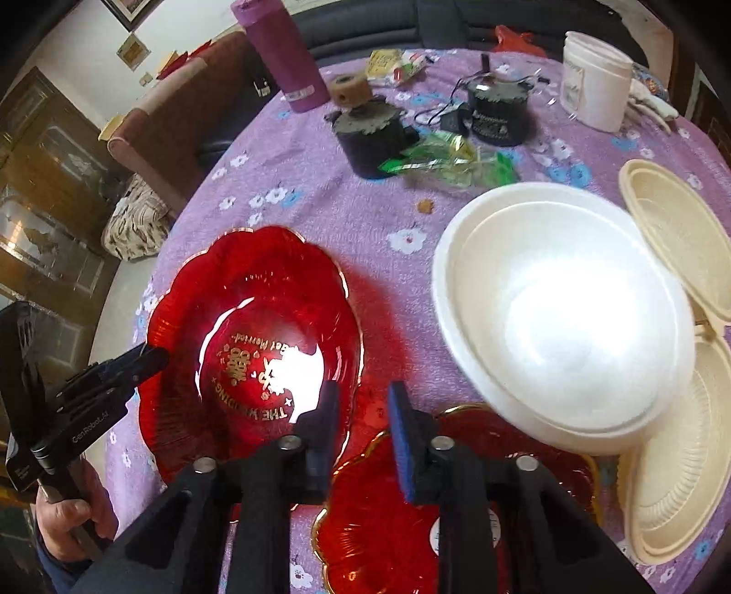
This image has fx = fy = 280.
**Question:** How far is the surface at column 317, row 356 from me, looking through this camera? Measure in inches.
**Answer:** It's roughly 7.4 inches from the lens.

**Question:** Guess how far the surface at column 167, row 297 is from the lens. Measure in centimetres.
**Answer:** It's about 19.7 centimetres away.

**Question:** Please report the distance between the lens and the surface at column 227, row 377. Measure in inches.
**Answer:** Around 8.0 inches.

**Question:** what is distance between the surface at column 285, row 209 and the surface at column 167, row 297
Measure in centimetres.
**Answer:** About 13.8 centimetres, straight-line.

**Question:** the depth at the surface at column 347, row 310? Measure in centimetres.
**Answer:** Maybe 15.5 centimetres.

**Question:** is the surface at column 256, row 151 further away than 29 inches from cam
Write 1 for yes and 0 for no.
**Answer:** 0

